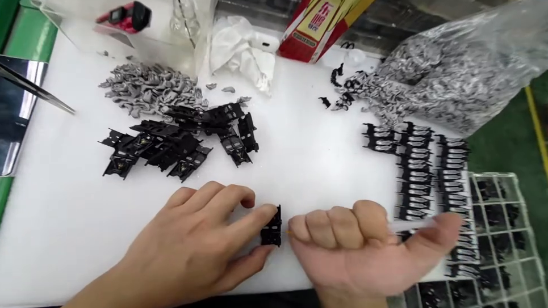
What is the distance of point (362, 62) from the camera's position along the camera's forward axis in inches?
14.01

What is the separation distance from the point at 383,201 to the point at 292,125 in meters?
0.19

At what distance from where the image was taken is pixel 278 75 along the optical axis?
0.27 metres

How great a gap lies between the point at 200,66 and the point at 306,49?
144 mm

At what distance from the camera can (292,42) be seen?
26.8 cm

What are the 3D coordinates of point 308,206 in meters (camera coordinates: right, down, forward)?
(0.040, 0.087, 0.228)

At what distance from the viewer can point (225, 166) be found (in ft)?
0.68

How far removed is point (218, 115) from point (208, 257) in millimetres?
170

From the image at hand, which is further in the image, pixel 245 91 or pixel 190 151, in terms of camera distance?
pixel 245 91

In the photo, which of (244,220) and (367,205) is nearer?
(244,220)

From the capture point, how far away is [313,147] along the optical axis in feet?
0.84

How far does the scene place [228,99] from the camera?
22.5 centimetres

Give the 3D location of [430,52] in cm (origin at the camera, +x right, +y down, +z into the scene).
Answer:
(21.1, -18.6, 32.6)

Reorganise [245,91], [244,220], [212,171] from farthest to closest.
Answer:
[245,91] → [212,171] → [244,220]

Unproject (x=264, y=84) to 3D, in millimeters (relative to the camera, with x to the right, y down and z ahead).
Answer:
(-15, -114, 241)

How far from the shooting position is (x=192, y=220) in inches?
5.11

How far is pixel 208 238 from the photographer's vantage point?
12.1cm

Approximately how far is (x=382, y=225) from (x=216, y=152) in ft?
0.59

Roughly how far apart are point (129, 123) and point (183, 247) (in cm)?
17.1

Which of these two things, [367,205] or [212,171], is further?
[212,171]

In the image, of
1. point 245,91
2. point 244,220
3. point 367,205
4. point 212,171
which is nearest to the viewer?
point 244,220

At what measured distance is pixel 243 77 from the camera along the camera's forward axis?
242 mm

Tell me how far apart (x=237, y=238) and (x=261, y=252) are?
5.9 cm
